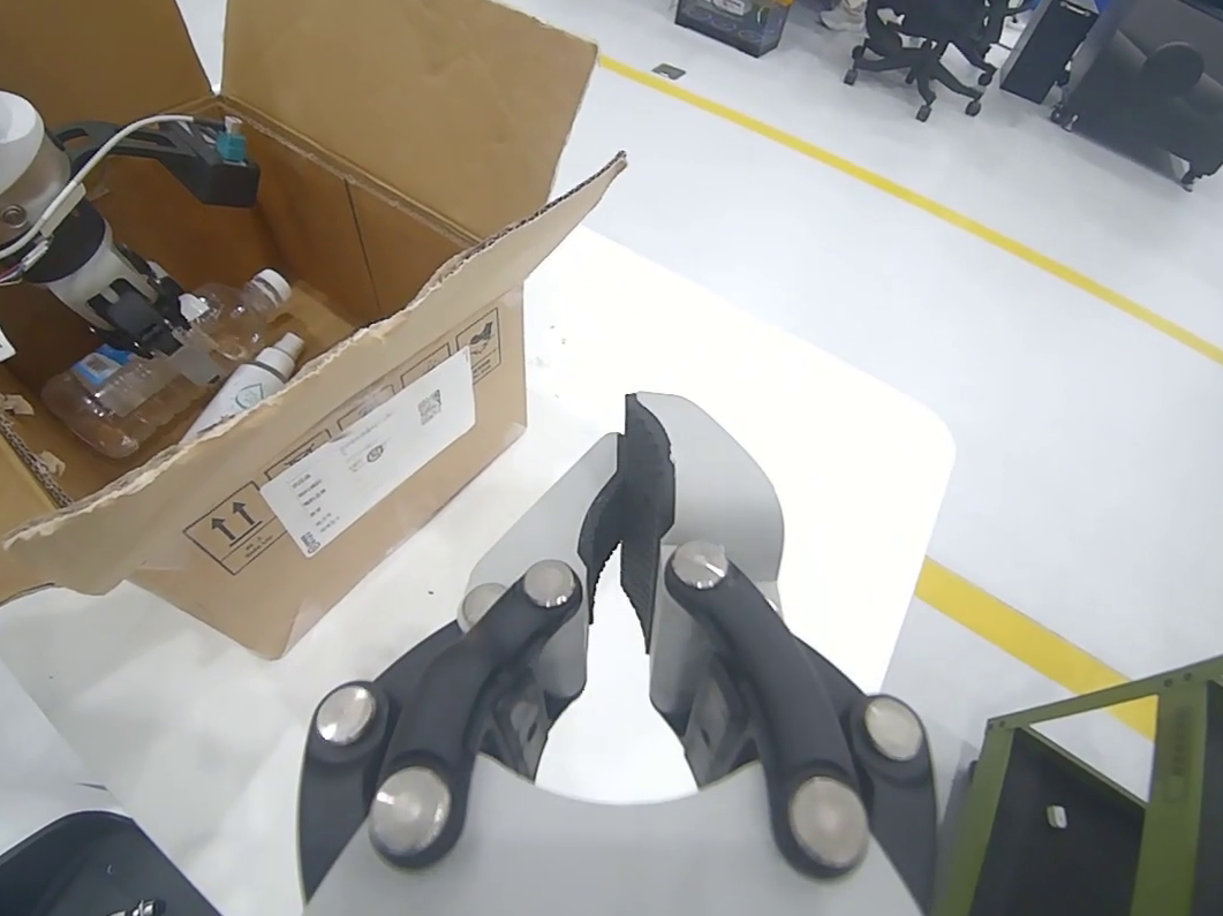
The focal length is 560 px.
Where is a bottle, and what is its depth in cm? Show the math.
Pixel: (255, 380)
Edge pixels: (192, 424), (302, 347)
Apparent span = sqrt((302 - 192)^2 + (424 - 347)^2) = 134 px
Actual span ≈ 9.3 cm
Depth = focal length * actual span / apparent span = 560 * 9.3 / 134 = 38.9 cm
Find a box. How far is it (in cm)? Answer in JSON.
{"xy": [404, 110], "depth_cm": 33.8}
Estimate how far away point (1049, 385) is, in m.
1.512
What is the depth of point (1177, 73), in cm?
217.1
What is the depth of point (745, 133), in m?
2.043
